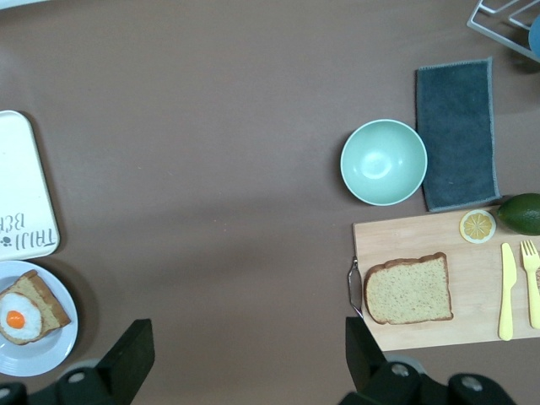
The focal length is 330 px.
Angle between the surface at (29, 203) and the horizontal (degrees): 1°
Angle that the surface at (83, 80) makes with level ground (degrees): 0°
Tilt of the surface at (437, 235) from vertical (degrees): 90°
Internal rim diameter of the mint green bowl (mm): 124 millimeters
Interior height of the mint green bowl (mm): 38 millimeters
